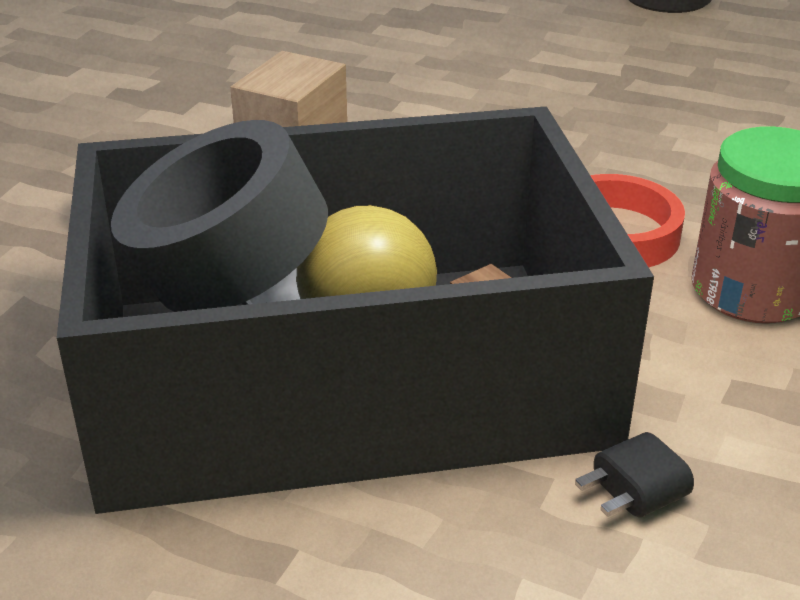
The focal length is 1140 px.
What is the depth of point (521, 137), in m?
0.744
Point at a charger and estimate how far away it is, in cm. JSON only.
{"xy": [639, 476], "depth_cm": 60.5}
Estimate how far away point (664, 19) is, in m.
1.181
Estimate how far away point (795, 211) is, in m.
0.698
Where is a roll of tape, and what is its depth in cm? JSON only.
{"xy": [229, 234], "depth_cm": 57.4}
